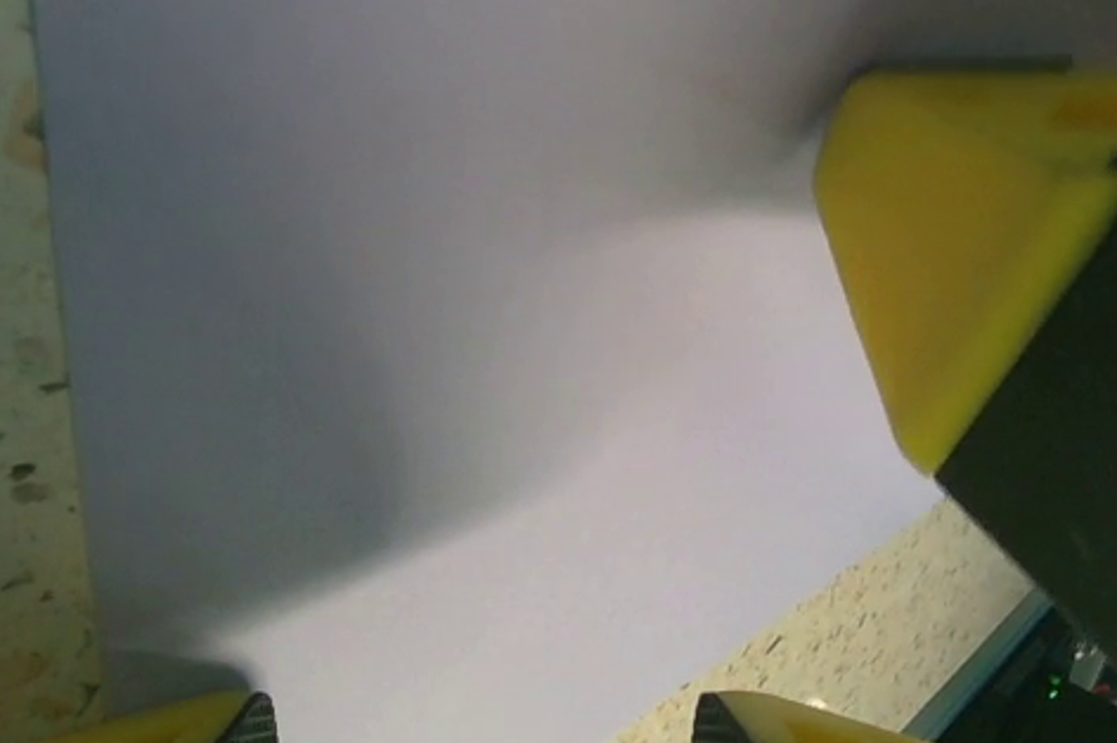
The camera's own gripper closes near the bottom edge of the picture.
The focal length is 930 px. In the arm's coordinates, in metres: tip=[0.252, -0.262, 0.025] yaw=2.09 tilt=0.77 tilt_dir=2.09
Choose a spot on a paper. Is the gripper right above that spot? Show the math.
Paper: at (467, 256)
Spot straight below the gripper: (383, 656)
Error right in the picture ≈ 0.012 m
Error up in the picture ≈ 0.044 m
Picture right, in the arm's axes = (cos(yaw), sin(yaw)) = (cos(2.09), sin(2.09)) = (-0.496, 0.868)
Picture up, in the arm's axes = (-sin(yaw), cos(yaw)) = (-0.868, -0.496)
Move = error right · picture right + error up · picture up = 0.012 · (-0.496, 0.868) + 0.044 · (-0.868, -0.496) = (-0.044, -0.011) m
Target = tip + move = (0.252, -0.262) + (-0.044, -0.011) = (0.208, -0.273) m
Distance to move = √((-0.044)² + (-0.011)²) = 0.045 m
Lined up (within 0.02 m)? 0.045 ≥ 0.02, so no
